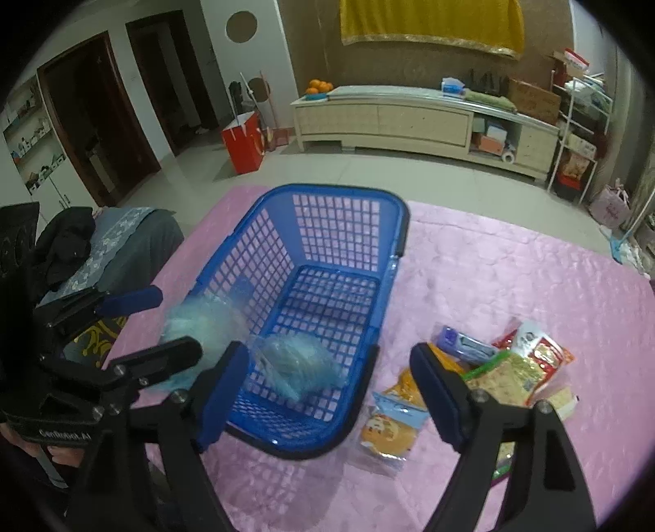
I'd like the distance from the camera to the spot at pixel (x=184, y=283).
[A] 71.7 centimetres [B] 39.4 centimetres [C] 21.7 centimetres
[B] 39.4 centimetres
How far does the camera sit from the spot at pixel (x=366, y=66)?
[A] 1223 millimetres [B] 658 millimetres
[A] 1223 millimetres
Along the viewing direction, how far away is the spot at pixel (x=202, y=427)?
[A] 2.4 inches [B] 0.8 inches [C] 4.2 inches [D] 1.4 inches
[A] 2.4 inches
